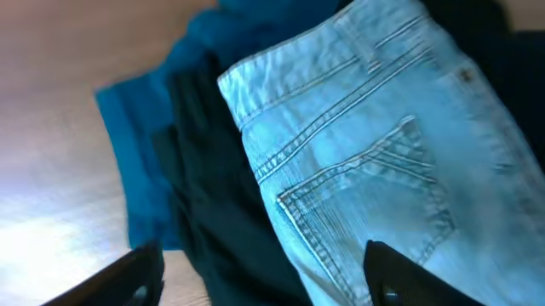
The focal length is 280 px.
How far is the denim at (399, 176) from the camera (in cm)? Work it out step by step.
Actual span ≈ 21.1 cm
Edge pixels: (280, 240), (511, 117)
Span in the image = sqrt((511 - 280)^2 + (240 - 117)^2) = 262 px
Depth = focal length * actual span / span in the image = 280 * 21.1 / 262 = 22.5 cm
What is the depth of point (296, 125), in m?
0.210
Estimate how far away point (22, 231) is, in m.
0.265
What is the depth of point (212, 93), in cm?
22.8
